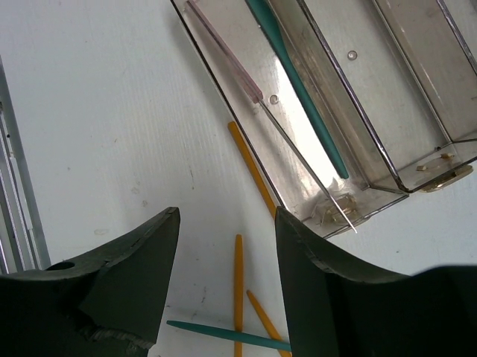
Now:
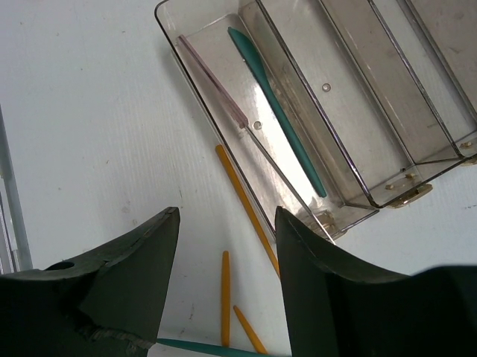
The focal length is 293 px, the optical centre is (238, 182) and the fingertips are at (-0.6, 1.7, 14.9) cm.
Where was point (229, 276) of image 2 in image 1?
[242, 259]
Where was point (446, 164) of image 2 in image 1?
out of view
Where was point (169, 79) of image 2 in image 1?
[178, 51]
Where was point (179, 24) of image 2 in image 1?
out of view
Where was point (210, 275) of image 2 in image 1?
[223, 259]
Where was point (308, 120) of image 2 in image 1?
[331, 93]
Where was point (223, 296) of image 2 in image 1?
[235, 280]
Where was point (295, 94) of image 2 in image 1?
[316, 63]
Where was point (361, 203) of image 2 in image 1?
[388, 186]
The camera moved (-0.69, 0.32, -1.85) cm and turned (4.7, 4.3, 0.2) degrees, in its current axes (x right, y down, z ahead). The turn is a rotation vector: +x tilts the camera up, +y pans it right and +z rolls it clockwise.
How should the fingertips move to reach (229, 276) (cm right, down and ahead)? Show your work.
Match in image 1: (242, 259)
Lens distortion: small
Corrected for the turn = (242, 259) rotated by (-4.7, -4.3, -0.2) degrees = (220, 286)
Shift in y = 286 - 276 = 10 px
Pixels from centre = 286 - 182 = 104 px
Depth = (focal length × move down - pixels from centre × move ahead) / shift = (293 × 0.32 - 104 × (-1.85)) / 10 = (93.76 - (-192.4)) / 10 = 286.16 / 10 = 28.6 cm
Right of the camera = (x - centre x) × depth / focal length = (229 - 238) × 28.6 / 293 = -0.9 cm
Down from the camera = (y - centre y) × depth / focal length = (276 - 182) × 28.6 / 293 = 9.2 cm
From the fingertips = (right, down, depth) - fingertips = (-0.9, 9.2, 28.6) - (-0.6, 1.7, 14.9) = (-0.3, 7.5, 13.7) cm
Between the fingers? no
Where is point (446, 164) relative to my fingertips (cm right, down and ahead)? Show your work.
Match in image 1: out of view, so can't triangulate
Depth ≈ 22.8 cm
Right of the camera ≈ 16.4 cm
Down from the camera ≈ -1.4 cm
From the fingertips = (right, down, depth) - fingertips = (16.4, -1.4, 22.8) - (-0.6, 1.7, 14.9) = (17.0, -3.1, 7.9) cm
Between the fingers? no
